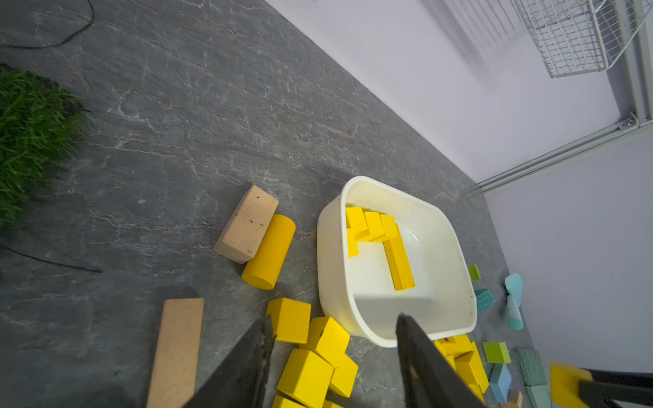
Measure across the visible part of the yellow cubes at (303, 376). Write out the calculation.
Physical size ≈ 3.9 cm
Opposite edges: (284, 368), (328, 386)
Apparent size = √((328 - 284)² + (386 - 368)²) = 48 px
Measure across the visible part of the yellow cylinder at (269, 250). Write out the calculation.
Physical size ≈ 2.5 cm
Opposite edges: (259, 246), (284, 258)
Apparent size = √((284 - 259)² + (258 - 246)²) = 28 px
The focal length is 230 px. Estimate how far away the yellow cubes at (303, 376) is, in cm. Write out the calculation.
Depth = focal length × physical size / apparent size = 230 × 3.9 / 48 = 18.7 cm
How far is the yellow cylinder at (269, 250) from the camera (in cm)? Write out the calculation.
Depth = focal length × physical size / apparent size = 230 × 2.5 / 28 = 20.5 cm
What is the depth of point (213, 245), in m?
0.203
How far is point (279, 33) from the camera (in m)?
0.386
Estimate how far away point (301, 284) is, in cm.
24.3
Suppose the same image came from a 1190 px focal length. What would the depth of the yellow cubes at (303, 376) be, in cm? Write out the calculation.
Depth = focal length × physical size / apparent size = 1190 × 3.9 / 48 = 96.7 cm
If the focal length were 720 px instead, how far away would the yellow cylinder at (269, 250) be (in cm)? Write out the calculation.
Depth = focal length × physical size / apparent size = 720 × 2.5 / 28 = 64.3 cm
